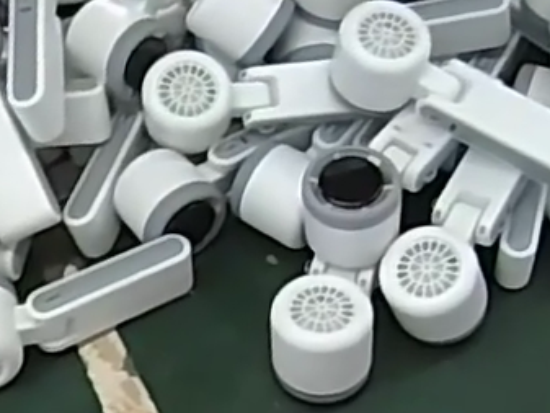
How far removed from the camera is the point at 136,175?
2.042 feet

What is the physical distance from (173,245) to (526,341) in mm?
225

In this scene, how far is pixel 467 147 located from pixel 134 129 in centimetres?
22.3

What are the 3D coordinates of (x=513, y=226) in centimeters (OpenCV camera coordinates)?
(14.7, 1.2, 57.7)

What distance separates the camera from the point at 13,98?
0.568m

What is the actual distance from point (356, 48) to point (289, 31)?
0.091 meters

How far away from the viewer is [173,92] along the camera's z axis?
1.973 feet

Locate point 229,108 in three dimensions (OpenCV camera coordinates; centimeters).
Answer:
(-3.0, -6.4, 61.3)

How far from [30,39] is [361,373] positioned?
29.2 cm

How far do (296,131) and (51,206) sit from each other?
0.553ft

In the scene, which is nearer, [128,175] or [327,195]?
[327,195]

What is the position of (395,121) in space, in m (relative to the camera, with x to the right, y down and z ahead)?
(0.077, -0.054, 0.596)

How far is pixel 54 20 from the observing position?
62.4 centimetres

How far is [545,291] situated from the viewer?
0.592 meters

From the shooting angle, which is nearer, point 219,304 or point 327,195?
point 327,195

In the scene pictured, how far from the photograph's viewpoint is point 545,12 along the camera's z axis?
2.104ft

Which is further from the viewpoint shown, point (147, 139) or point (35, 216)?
point (147, 139)

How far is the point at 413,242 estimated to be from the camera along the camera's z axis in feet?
1.821

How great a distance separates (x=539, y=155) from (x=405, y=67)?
3.81 inches

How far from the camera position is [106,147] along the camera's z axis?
640 millimetres

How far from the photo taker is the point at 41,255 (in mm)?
628
